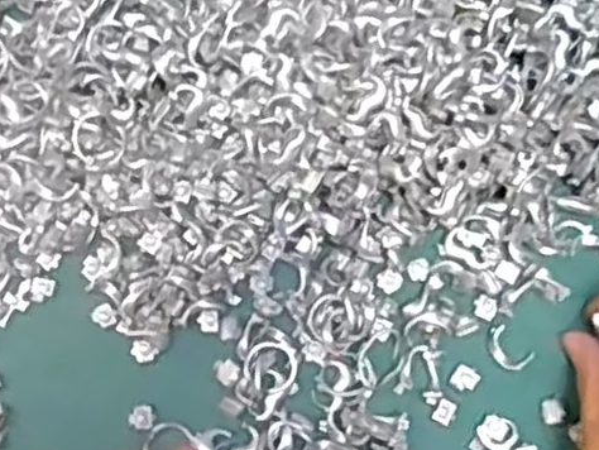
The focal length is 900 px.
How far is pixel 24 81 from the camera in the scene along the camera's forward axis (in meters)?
0.35

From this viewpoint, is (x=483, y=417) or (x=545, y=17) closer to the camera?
(x=483, y=417)

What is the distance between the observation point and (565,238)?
1.193 ft

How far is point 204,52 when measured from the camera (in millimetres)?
359

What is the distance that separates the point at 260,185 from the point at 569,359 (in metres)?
0.14

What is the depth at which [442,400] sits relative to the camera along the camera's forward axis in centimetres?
34.2

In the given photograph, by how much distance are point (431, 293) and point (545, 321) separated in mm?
45

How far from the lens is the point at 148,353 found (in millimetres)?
340

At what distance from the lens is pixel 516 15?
0.38 metres

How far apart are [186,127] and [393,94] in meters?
0.08

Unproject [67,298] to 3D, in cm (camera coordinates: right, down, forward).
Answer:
(-9.1, 2.9, 34.4)

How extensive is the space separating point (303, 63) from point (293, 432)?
5.64 inches

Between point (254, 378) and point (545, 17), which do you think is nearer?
point (254, 378)

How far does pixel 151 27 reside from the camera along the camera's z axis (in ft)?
1.15

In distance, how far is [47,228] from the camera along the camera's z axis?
0.34m

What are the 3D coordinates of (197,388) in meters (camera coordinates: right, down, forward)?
(-0.039, 0.062, 0.338)

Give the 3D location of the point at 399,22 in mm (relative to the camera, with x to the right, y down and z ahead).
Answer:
(39, -79, 359)

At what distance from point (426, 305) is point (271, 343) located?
0.205ft

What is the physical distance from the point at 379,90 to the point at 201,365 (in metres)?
0.13

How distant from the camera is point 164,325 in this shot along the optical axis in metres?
0.34
